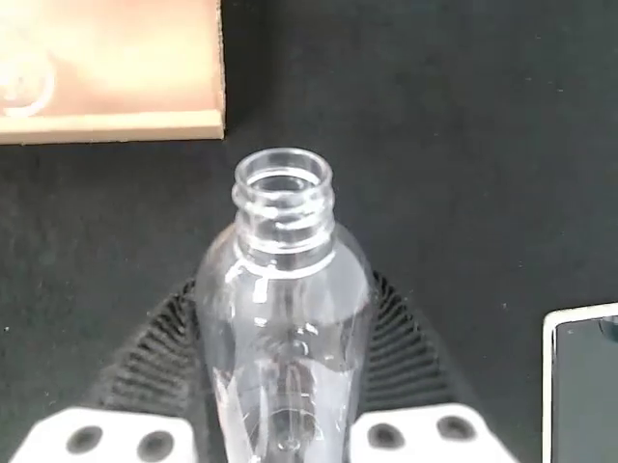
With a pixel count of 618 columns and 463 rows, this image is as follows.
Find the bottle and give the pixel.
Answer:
[284,197]

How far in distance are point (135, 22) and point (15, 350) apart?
0.605ft

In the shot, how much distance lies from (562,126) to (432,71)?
0.09 m

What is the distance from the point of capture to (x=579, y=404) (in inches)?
11.26

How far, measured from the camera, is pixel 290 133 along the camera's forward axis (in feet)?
0.80

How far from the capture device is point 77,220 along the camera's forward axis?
9.15 inches

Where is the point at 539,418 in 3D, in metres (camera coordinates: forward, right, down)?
(0.286, 0.153, 0.125)

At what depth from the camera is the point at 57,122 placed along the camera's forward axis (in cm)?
17.6

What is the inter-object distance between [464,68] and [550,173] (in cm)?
8.4

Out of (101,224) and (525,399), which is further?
(525,399)

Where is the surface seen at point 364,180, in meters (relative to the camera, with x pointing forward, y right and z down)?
(0.253, 0.035, -0.027)

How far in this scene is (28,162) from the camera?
0.23 meters

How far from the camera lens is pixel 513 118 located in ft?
0.86

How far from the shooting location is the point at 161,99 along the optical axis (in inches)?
9.06

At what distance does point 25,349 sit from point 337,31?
0.794 ft

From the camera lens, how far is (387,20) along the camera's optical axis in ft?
0.81
